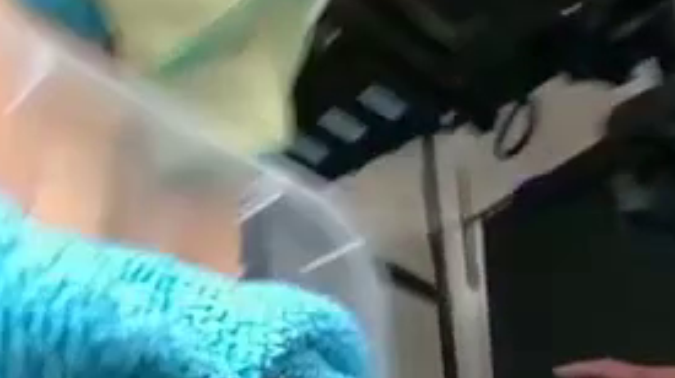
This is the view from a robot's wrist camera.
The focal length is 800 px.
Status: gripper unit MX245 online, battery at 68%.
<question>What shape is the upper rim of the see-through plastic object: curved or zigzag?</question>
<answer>Curved</answer>
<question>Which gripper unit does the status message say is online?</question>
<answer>MX245</answer>
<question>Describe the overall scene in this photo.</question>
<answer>This is a blurry, tilted close-up with a bright, textured blue cloth at the lower left and a translucent, curved plastic object behind it. Pale yellow-green material appears at the top, and dark items and pale surfaces fill the right side. Part of what looks like a hand or finger shows at the bottom right edge.</answer>
<question>Is the spot at pixel [153, 60] set back farther from the camera than the spot at pixel [87, 170]?</question>
<answer>yes</answer>
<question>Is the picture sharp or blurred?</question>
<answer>Blurred</answer>
